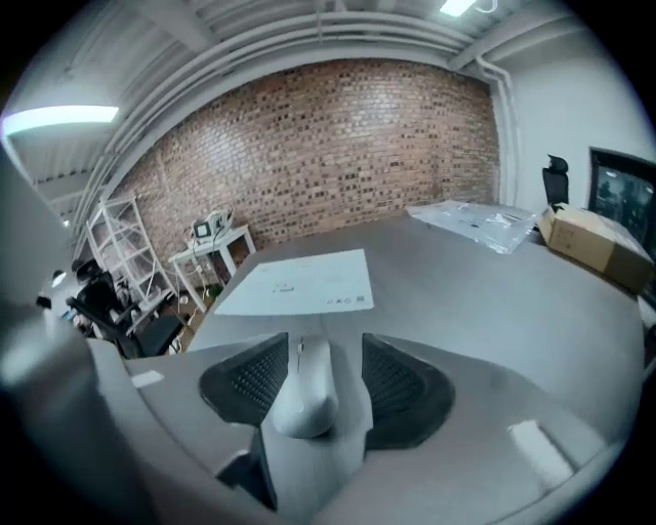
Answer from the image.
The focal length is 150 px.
Q: Where along the depth axis is the spot at pixel [355, 361], counting from the camera? Reply in plain English.
A: Roughly 0.5 feet.
Q: Where along the depth axis is the spot at pixel [257, 259], counting from the camera? Reply in plain English.
A: Roughly 1.7 feet.
Q: Where along the depth axis is the spot at pixel [241, 182], counting from the camera? Reply in plain English.
A: Roughly 5.0 feet.
Q: Where along the depth axis is the spot at pixel [367, 169], counting from the camera? Reply in plain English.
A: Roughly 5.0 feet.
Q: Where along the depth axis is the spot at pixel [314, 179], counting from the camera? Reply in plain English.
A: Roughly 5.1 feet.
Q: Where along the depth axis is the spot at pixel [441, 179], counting from the camera? Reply in plain English.
A: Roughly 5.1 feet.
Q: Distance of the spot at pixel [262, 201] from the lens? Reply in plain English.
A: The camera is 5.4 feet from the spot at pixel [262, 201].
